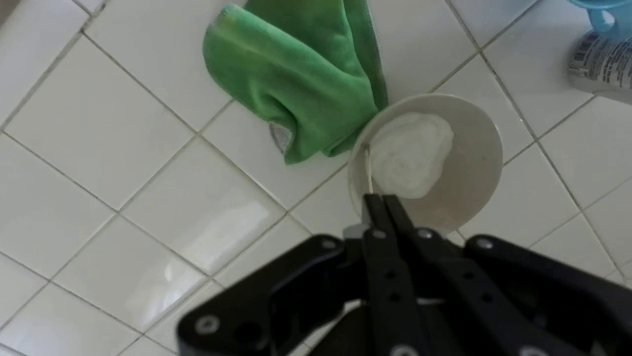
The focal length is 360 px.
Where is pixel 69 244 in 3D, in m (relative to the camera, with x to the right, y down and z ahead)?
(-0.240, 0.064, 0.351)

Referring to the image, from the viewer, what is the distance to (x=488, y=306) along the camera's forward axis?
85 millimetres

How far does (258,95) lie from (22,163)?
0.21m

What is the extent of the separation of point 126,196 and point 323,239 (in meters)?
0.28

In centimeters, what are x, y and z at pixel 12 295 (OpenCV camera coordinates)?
(-31.1, 12.0, 37.0)

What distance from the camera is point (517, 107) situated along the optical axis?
1.089 ft

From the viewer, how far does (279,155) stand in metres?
0.33

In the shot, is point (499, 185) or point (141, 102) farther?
point (499, 185)

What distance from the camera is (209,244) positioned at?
1.199 feet

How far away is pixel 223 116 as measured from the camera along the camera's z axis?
0.31 metres

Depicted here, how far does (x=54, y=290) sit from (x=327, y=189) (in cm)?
30.0

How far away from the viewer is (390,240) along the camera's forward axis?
12.3cm

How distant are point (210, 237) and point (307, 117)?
163 millimetres

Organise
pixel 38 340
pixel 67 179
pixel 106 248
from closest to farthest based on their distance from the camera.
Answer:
pixel 67 179 → pixel 106 248 → pixel 38 340

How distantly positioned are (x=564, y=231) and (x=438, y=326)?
0.39 metres

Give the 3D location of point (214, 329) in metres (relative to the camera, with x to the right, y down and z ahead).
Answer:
(-0.024, 0.035, 0.084)

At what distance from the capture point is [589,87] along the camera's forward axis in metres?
0.30

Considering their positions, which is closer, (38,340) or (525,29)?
(525,29)

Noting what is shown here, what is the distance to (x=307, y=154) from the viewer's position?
1.020ft

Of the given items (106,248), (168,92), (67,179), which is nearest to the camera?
(168,92)

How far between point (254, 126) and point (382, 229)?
0.21m

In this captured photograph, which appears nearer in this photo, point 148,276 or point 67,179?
point 67,179

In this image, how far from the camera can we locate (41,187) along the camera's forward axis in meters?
0.32
